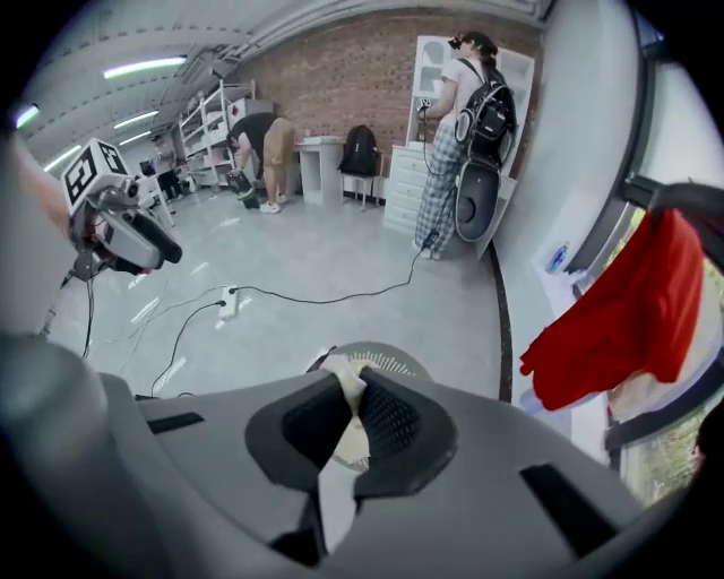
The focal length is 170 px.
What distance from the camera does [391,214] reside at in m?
1.586

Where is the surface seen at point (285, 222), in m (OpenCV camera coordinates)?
(-0.772, -0.662, 1.674)

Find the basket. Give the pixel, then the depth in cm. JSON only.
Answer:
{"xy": [397, 362], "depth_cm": 49.8}

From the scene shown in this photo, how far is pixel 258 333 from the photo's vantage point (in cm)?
79.3

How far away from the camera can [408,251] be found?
1401 mm

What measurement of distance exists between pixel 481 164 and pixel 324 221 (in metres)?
1.453

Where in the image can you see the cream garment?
(344, 378)

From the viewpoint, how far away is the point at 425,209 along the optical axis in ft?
3.579

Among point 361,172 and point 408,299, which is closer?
point 408,299

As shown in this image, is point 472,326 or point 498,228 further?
point 498,228

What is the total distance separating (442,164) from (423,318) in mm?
927

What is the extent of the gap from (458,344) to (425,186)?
1.012 m

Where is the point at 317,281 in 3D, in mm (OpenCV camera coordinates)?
(-267, -24, 1085)

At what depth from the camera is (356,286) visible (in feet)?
3.507

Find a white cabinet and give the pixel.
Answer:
[436, 69]

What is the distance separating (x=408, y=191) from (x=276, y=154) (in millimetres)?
1442

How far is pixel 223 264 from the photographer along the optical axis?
45.51 inches

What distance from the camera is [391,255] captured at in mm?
1341

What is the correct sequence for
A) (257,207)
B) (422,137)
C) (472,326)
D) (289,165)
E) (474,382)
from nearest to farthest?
(474,382)
(472,326)
(422,137)
(289,165)
(257,207)

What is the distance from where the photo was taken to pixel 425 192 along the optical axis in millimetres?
1034
